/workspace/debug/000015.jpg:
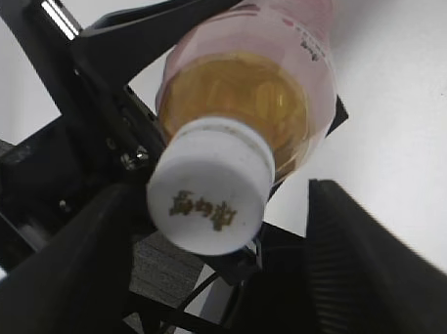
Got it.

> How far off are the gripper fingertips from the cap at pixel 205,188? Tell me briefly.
Approximately 19 millimetres.
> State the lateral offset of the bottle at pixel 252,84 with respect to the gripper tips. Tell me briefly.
10 millimetres right, approximately.
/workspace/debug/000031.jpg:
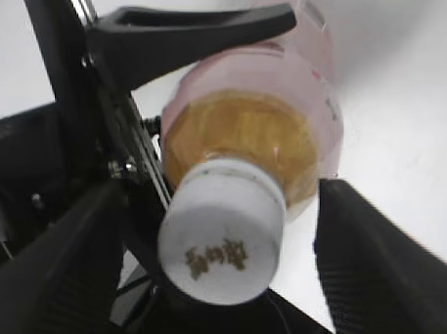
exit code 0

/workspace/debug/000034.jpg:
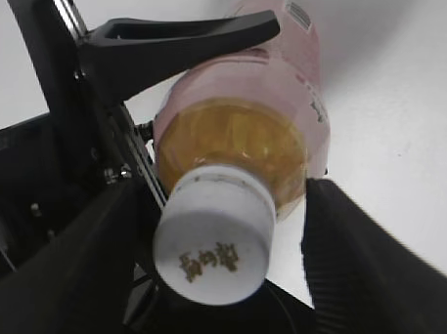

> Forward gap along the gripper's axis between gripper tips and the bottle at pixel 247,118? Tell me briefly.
About 24 millimetres, forward only.
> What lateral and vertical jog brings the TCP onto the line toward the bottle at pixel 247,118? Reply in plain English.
Needs 8 millimetres right and 16 millimetres up to point at the bottle at pixel 247,118.
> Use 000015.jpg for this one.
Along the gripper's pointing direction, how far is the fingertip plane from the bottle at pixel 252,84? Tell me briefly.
Around 22 millimetres forward.
